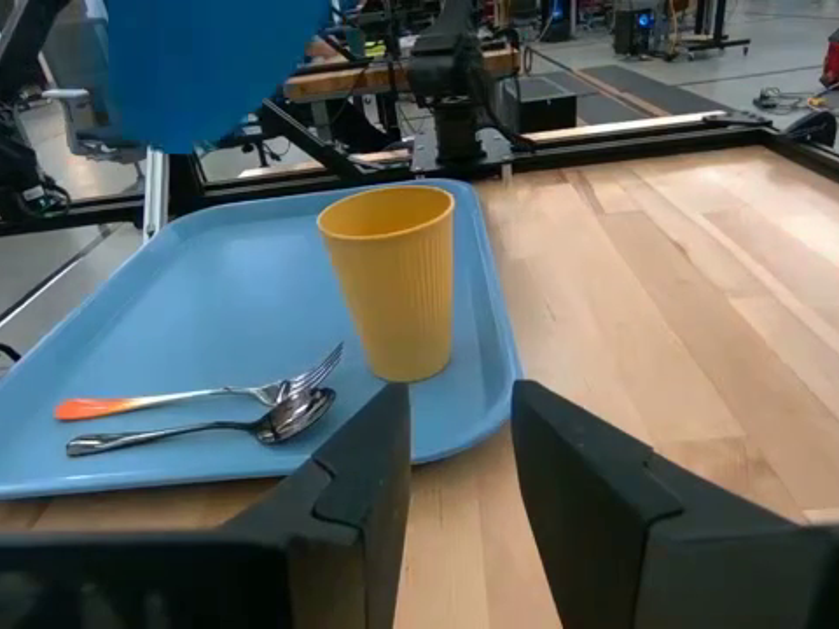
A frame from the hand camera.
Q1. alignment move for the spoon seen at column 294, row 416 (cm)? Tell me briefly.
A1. The move is 7.9 cm left and 11.1 cm down.

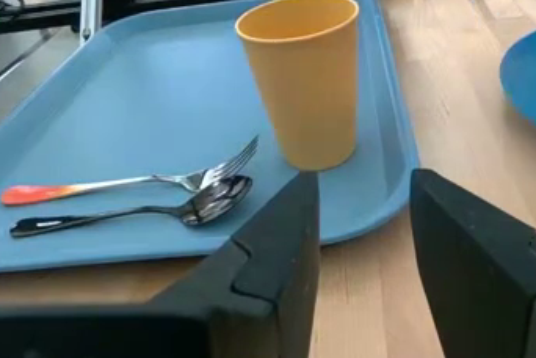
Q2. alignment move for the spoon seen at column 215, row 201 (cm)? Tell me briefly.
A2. The move is 7.9 cm left and 11.1 cm down.

